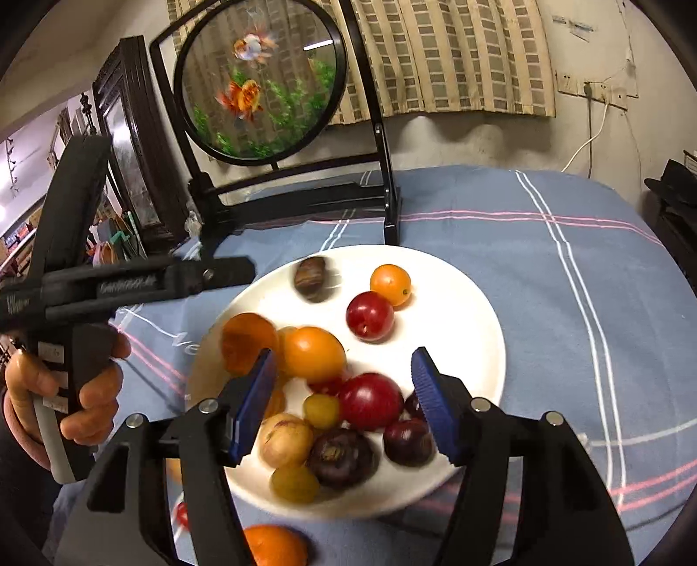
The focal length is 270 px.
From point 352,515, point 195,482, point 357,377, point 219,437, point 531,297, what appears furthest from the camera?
point 531,297

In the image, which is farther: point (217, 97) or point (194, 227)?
point (194, 227)

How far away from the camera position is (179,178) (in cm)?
128.6

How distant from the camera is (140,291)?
9.4cm

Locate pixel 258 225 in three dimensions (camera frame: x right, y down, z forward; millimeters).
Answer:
(-173, -111, 488)

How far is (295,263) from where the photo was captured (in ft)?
0.969

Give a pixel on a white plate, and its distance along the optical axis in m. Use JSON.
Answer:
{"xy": [458, 314], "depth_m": 0.203}

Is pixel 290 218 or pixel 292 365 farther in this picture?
pixel 290 218

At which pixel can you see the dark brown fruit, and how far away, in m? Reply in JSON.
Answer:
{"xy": [310, 279], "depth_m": 0.265}

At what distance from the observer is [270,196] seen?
426 millimetres

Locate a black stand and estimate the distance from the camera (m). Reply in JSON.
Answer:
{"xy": [305, 204], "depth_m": 0.415}

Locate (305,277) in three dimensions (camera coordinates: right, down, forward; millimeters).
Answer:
(-43, -5, 267)

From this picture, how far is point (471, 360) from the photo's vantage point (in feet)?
0.563

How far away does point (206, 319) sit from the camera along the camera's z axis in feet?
0.981

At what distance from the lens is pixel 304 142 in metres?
0.347

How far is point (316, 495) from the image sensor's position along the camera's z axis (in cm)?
11.4

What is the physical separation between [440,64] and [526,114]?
346 mm

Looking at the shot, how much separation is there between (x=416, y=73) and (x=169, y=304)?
936mm

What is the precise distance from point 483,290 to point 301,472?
0.708 ft

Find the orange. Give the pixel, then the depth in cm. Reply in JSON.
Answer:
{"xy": [313, 354], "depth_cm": 17.2}

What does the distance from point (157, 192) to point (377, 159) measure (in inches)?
55.82
